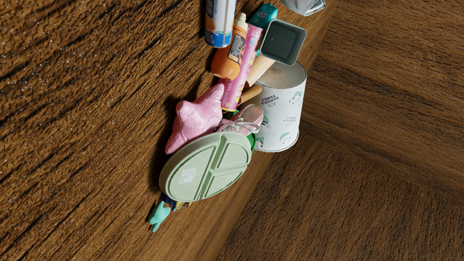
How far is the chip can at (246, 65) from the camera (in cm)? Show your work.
Edge pixels: (253, 25), (222, 110)
Actual size across the line of sight ≈ 22.1 cm
Size in pixels = √((253 - 222)² + (110 - 25)²) = 90 px
Focal length ≈ 330 px
Distance = focal length · actual size / size in pixels = 330 · 22.1 / 90 = 81.0 cm
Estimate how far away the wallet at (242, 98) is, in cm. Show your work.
Edge pixels: (222, 113), (260, 86)
Actual size across the line of sight ≈ 13.3 cm
Size in pixels = √((260 - 222)² + (113 - 86)²) = 47 px
Distance = focal length · actual size / size in pixels = 330 · 13.3 / 47 = 93.4 cm
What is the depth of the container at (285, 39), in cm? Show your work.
Edge pixels: (289, 23), (275, 61)
Actual size across the line of sight ≈ 10.0 cm
Size in pixels = √((289 - 275)² + (61 - 23)²) = 40 px
Distance = focal length · actual size / size in pixels = 330 · 10.0 / 40 = 82.5 cm
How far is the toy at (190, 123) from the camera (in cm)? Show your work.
Edge pixels: (222, 84), (166, 154)
Actual size across the line of sight ≈ 19.7 cm
Size in pixels = √((222 - 166)² + (154 - 84)²) = 90 px
Distance = focal length · actual size / size in pixels = 330 · 19.7 / 90 = 72.2 cm
